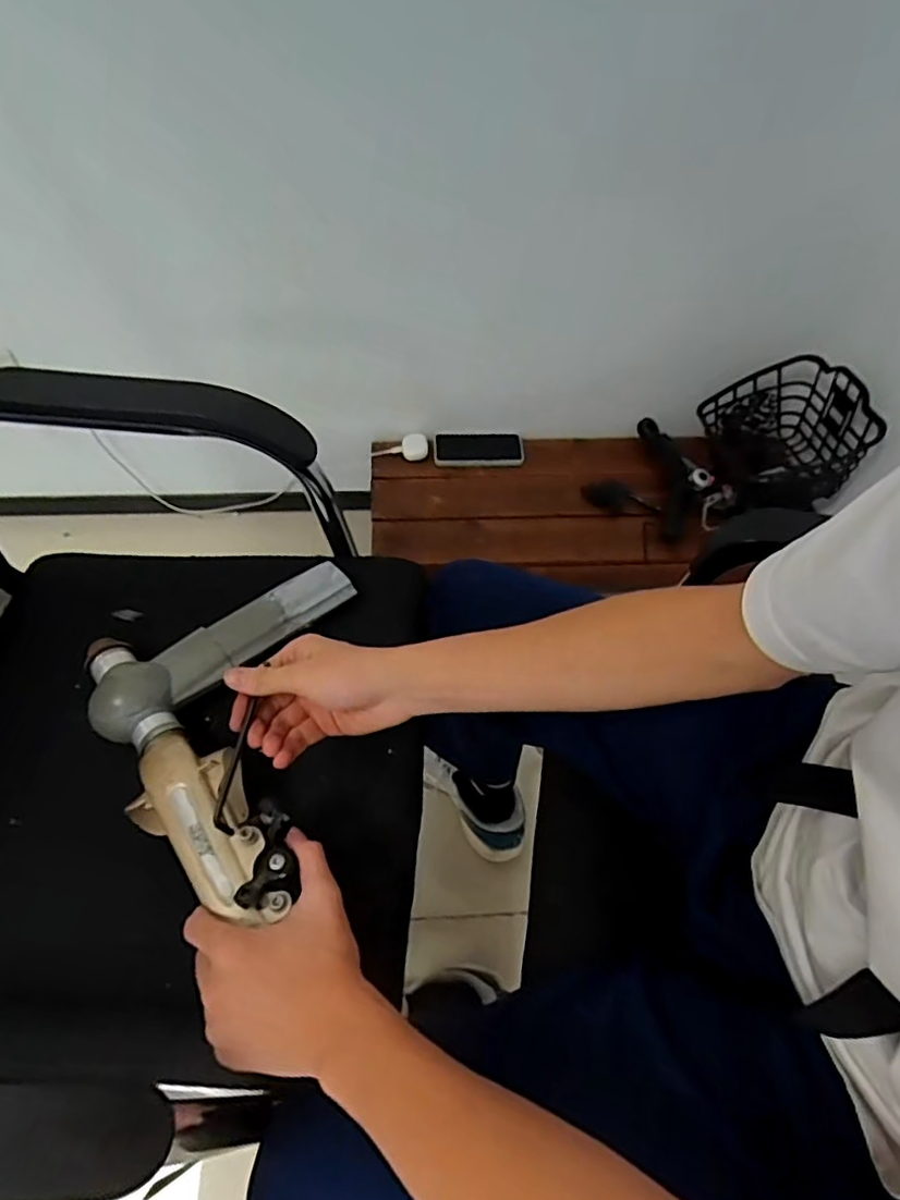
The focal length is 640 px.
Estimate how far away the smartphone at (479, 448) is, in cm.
120.3
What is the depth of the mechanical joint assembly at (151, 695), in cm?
54.0
